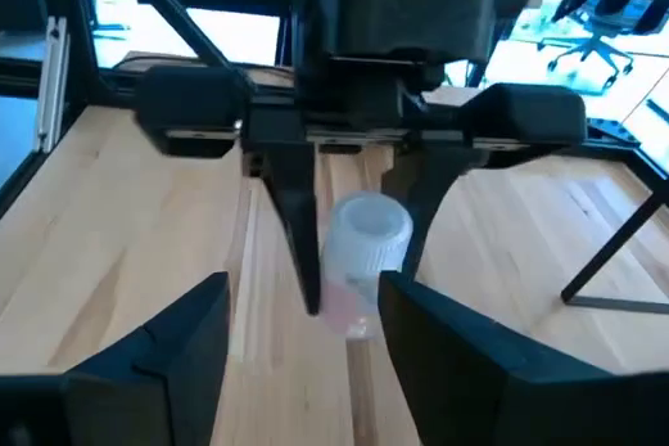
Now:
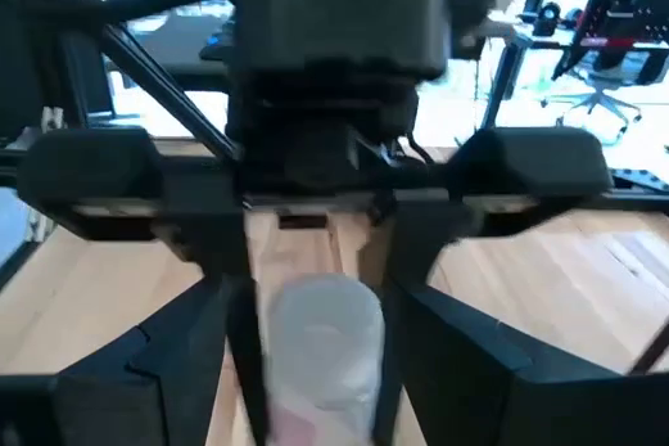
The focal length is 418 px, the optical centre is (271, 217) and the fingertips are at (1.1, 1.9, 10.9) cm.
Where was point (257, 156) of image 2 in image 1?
[315, 97]
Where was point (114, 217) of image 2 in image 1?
[192, 139]
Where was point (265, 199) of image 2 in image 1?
[319, 132]
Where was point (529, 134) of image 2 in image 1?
[532, 91]
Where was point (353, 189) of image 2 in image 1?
[389, 127]
